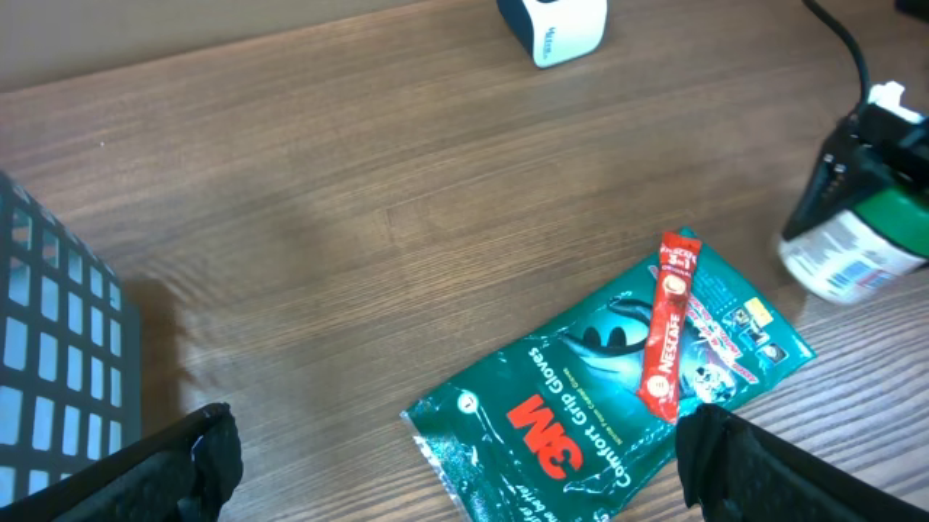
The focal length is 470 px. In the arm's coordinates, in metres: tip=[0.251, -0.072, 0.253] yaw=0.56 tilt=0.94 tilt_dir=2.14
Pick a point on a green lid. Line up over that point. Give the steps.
Green lid: at (891, 210)
Spot straight below the gripper: (466, 483)
Error right in the image ≈ 0.268 m
Error up in the image ≈ 0.152 m
Image right, in the arm's axes = (cos(yaw), sin(yaw)) = (cos(0.56), sin(0.56)) = (0.847, 0.531)
Image up, in the arm's axes = (-sin(yaw), cos(yaw)) = (-0.531, 0.847)
Move = error right * image right + error up * image up = 0.268 * (0.847, 0.531) + 0.152 * (-0.531, 0.847) = (0.146, 0.271) m
Target = tip + move = (0.251, -0.072) + (0.146, 0.271) = (0.397, 0.199) m
Distance to move = sqrt(0.146^2 + 0.271^2) = 0.308 m
Lined up to begin with (within 0.02 m)? 0.308 >= 0.02, so no
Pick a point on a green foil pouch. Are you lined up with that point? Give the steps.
Green foil pouch: at (543, 441)
Spot straight below the gripper: (466, 483)
Error right in the image ≈ 0.053 m
Error up in the image ≈ 0.027 m
Image right, in the arm's axes = (cos(yaw), sin(yaw)) = (cos(0.56), sin(0.56)) = (0.847, 0.531)
Image up, in the arm's axes = (-sin(yaw), cos(yaw)) = (-0.531, 0.847)
Move = error right * image right + error up * image up = 0.053 * (0.847, 0.531) + 0.027 * (-0.531, 0.847) = (0.031, 0.051) m
Target = tip + move = (0.251, -0.072) + (0.031, 0.051) = (0.282, -0.021) m
Distance to move = sqrt(0.031^2 + 0.051^2) = 0.060 m
Lined up (within 0.02 m)? 0.060 >= 0.02, so no
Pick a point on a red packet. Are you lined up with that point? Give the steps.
Red packet: at (678, 253)
Spot straight below the gripper: (466, 483)
Error right in the image ≈ 0.173 m
Error up in the image ≈ 0.172 m
Image right, in the arm's axes = (cos(yaw), sin(yaw)) = (cos(0.56), sin(0.56)) = (0.847, 0.531)
Image up, in the arm's axes = (-sin(yaw), cos(yaw)) = (-0.531, 0.847)
Move = error right * image right + error up * image up = 0.173 * (0.847, 0.531) + 0.172 * (-0.531, 0.847) = (0.055, 0.238) m
Target = tip + move = (0.251, -0.072) + (0.055, 0.238) = (0.306, 0.166) m
Distance to move = sqrt(0.055^2 + 0.238^2) = 0.244 m
Lined up (within 0.02 m)? 0.244 >= 0.02, so no
